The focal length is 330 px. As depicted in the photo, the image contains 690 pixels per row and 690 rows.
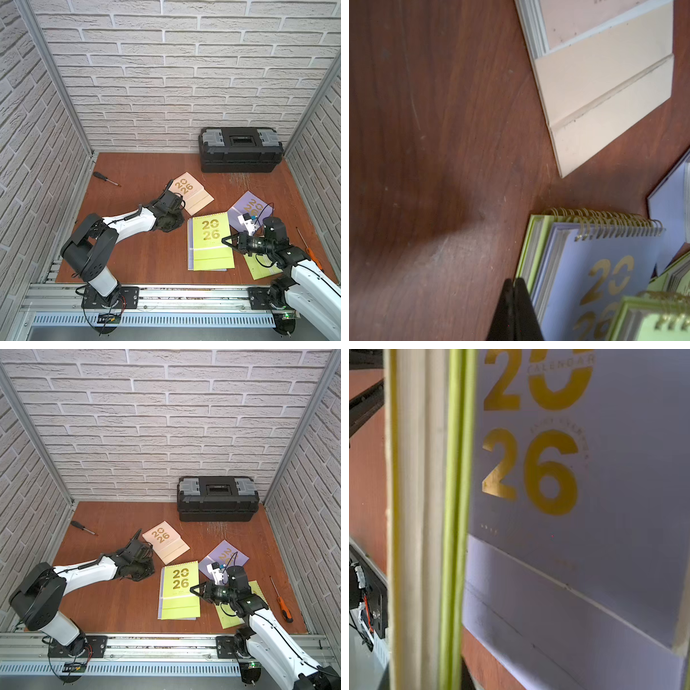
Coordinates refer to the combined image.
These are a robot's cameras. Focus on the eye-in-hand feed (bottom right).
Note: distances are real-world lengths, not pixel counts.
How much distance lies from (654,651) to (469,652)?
0.155 metres

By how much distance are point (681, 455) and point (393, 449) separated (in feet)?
0.373

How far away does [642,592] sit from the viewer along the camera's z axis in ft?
0.497

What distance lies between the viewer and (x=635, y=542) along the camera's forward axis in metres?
0.149

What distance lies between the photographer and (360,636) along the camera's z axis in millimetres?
525

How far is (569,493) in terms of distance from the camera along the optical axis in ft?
0.541

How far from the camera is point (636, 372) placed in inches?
5.17

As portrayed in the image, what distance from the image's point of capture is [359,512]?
489mm

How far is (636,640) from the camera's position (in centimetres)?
15.7

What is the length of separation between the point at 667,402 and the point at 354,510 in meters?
0.501

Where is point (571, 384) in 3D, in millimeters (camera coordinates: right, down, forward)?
(21, -56, 152)

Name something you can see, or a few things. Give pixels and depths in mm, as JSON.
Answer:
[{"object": "lavender calendar", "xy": [610, 453], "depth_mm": 145}]

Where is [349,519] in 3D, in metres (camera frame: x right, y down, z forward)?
(-0.309, 0.001, 0.548)

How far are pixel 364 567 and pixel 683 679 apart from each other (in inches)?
16.94

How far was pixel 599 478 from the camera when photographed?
0.151m
